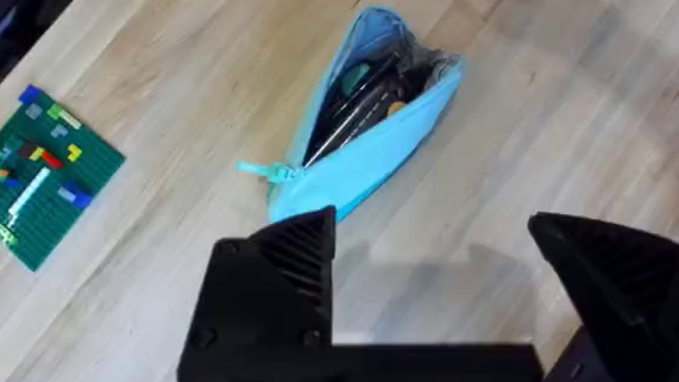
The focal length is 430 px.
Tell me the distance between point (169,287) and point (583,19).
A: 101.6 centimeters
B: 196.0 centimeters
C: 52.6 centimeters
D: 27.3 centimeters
C

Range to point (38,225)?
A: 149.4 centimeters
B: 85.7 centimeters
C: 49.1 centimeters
C

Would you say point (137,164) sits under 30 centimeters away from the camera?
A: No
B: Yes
A

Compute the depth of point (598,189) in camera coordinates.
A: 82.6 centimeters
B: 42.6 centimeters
B

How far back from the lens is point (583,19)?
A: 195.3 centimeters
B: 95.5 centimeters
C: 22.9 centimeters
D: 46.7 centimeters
D

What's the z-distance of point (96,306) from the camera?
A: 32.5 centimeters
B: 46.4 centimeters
B

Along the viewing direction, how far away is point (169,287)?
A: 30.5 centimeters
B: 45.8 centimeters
B

